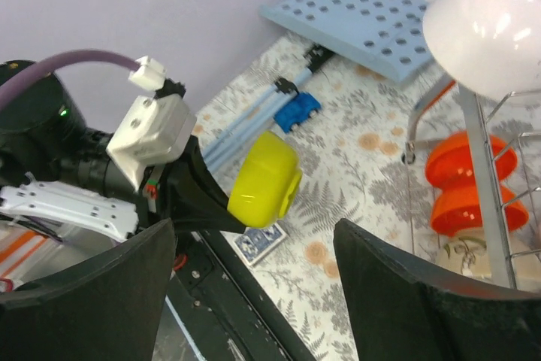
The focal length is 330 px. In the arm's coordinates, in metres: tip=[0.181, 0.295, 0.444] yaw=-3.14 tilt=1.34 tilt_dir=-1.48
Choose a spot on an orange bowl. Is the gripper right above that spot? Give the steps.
Orange bowl: at (448, 167)
Going straight down, the gripper lands at: (353, 307)
Offset right in the image ≈ 0.162 m
Offset up in the image ≈ 0.170 m
Image right, in the arm's axes = (cos(yaw), sin(yaw)) = (cos(-3.14), sin(-3.14)) = (-1.000, -0.002)
Image up, in the arm's axes = (-sin(yaw), cos(yaw)) = (0.002, -1.000)
Move = offset right * image right + offset up * image up = 0.162 * (-1.000, -0.002) + 0.170 * (0.002, -1.000) = (-0.162, -0.170) m
New position = tip + move = (0.181, 0.295) + (-0.162, -0.170) = (0.019, 0.125) m
Length of the move = sqrt((-0.162)^2 + (-0.170)^2) = 0.235 m
Lined up (within 0.02 m)? 0.235 >= 0.02, so no
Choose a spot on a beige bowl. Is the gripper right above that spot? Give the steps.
Beige bowl: at (463, 259)
Going straight down, the gripper lands at: (353, 307)
Offset right in the image ≈ 0.144 m
Offset up in the image ≈ 0.037 m
Image right, in the arm's axes = (cos(yaw), sin(yaw)) = (cos(-3.14), sin(-3.14)) = (-1.000, -0.002)
Image up, in the arm's axes = (-sin(yaw), cos(yaw)) = (0.002, -1.000)
Move = offset right * image right + offset up * image up = 0.144 * (-1.000, -0.002) + 0.037 * (0.002, -1.000) = (-0.144, -0.037) m
New position = tip + move = (0.181, 0.295) + (-0.144, -0.037) = (0.037, 0.258) m
Length of the move = sqrt((-0.144)^2 + (-0.037)^2) = 0.149 m
Lined up (within 0.02 m)? 0.149 >= 0.02, so no
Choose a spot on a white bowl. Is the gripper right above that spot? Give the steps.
White bowl: at (499, 47)
Going straight down, the gripper lands at: (353, 307)
Offset right in the image ≈ 0.138 m
Offset up in the image ≈ 0.106 m
Image right, in the arm's axes = (cos(yaw), sin(yaw)) = (cos(-3.14), sin(-3.14)) = (-1.000, -0.002)
Image up, in the arm's axes = (-sin(yaw), cos(yaw)) = (0.002, -1.000)
Move = offset right * image right + offset up * image up = 0.138 * (-1.000, -0.002) + 0.106 * (0.002, -1.000) = (-0.138, -0.106) m
New position = tip + move = (0.181, 0.295) + (-0.138, -0.106) = (0.043, 0.189) m
Length of the move = sqrt((-0.138)^2 + (-0.106)^2) = 0.174 m
Lined up (within 0.02 m)? 0.174 >= 0.02, so no
